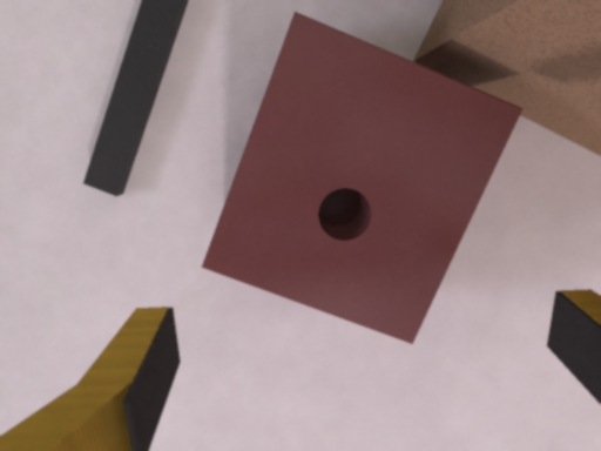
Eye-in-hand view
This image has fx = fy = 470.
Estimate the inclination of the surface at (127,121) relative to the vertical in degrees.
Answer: 90
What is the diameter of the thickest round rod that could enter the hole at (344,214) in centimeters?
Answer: 1.4
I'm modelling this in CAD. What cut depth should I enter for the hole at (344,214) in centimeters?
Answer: 2.0
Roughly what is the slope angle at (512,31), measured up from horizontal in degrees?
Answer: 90
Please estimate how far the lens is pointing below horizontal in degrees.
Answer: 79
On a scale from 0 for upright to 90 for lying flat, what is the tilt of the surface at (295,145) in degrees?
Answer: 90
